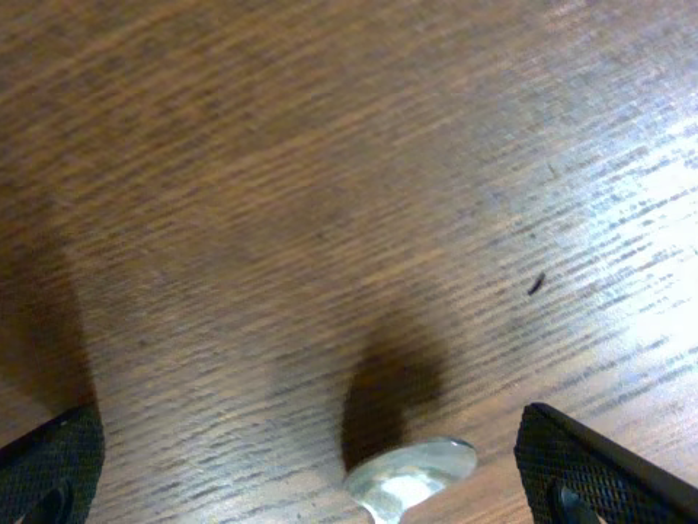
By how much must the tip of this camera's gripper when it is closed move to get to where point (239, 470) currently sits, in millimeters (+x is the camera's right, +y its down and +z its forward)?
(-16, 13, 8)

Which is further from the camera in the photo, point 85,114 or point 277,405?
point 277,405

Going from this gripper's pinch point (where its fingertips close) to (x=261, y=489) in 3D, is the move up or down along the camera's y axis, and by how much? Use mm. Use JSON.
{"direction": "down", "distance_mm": 18}

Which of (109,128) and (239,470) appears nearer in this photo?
(109,128)

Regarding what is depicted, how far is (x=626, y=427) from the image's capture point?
12.2 cm

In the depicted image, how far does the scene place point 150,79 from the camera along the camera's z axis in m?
0.076

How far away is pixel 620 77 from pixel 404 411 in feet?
0.261

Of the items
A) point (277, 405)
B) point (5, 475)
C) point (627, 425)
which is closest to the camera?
point (5, 475)

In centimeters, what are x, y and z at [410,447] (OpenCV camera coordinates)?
(1.4, 4.2, 10.7)

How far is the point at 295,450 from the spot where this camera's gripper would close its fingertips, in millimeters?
13

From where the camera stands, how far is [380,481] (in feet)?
0.350

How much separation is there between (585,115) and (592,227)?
23 mm

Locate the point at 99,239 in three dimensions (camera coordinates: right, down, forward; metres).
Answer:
(-0.045, -0.004, 0.082)

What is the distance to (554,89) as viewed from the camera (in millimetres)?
91

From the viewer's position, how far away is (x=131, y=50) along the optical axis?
74 millimetres

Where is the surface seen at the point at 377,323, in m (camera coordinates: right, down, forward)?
(0.006, 0.013, 0.098)

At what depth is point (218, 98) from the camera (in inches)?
3.12

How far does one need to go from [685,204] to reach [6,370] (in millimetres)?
142

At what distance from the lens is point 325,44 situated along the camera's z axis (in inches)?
3.14

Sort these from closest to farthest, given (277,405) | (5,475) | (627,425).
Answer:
(5,475) → (277,405) → (627,425)

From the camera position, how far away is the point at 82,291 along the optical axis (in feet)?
0.276

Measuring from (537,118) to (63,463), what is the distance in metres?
0.106

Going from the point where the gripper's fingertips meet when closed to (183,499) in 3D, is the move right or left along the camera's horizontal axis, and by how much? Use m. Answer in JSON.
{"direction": "left", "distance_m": 0.029}

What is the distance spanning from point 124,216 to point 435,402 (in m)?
0.076

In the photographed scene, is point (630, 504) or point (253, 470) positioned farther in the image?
point (253, 470)

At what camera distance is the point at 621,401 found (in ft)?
0.390

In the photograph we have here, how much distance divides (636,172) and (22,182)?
116 millimetres
